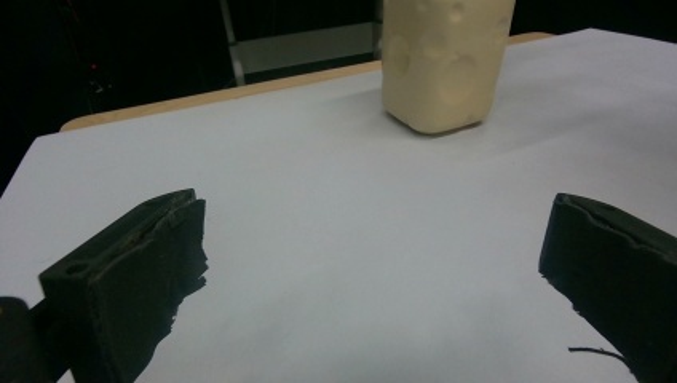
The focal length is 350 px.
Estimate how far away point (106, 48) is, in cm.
149.0
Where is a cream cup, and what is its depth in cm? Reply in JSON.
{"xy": [444, 61], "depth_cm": 26.1}
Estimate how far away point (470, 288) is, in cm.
17.7
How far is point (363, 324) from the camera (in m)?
0.163
